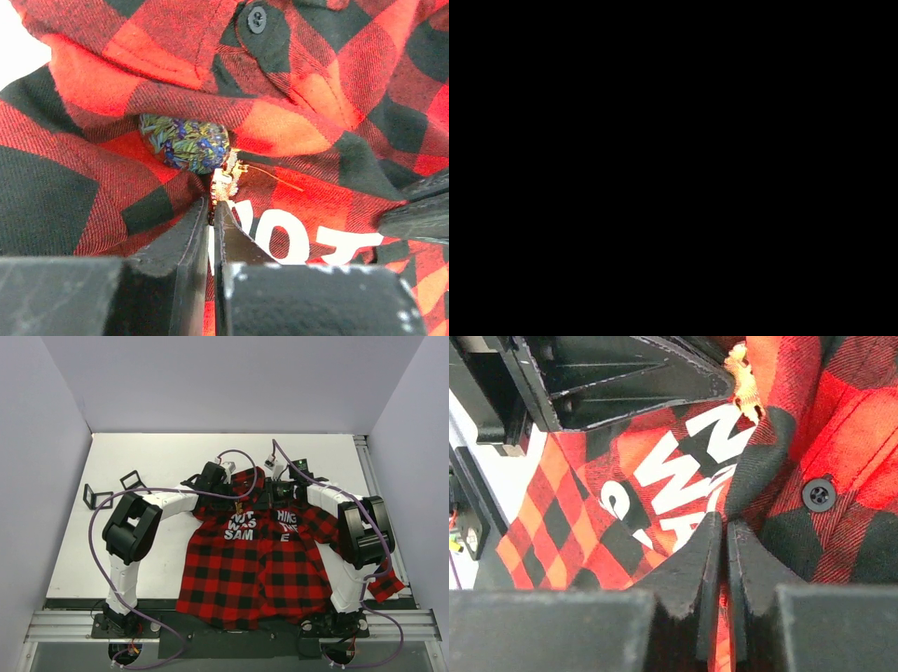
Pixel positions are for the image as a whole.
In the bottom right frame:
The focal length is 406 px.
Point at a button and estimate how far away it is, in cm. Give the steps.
Location: (818, 493)
Edges: (802, 495), (836, 495)
Size in the image = 836 - 802 = 34 px
True size ≈ 1.3 cm
Depth = focal length * true size / size in the image = 406 * 1.3 / 34 = 15.5 cm
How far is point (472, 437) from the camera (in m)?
0.50
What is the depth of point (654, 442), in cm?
23.5
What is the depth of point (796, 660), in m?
0.03
